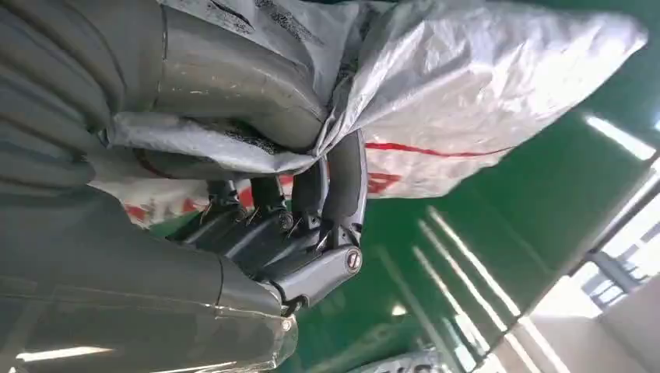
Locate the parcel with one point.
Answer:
(467, 85)

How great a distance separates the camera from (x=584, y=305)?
3512 millimetres

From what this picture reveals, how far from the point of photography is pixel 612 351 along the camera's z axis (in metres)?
3.18

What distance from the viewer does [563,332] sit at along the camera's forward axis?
3329 millimetres

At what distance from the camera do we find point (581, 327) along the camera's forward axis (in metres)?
3.35

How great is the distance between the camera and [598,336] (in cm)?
328.0
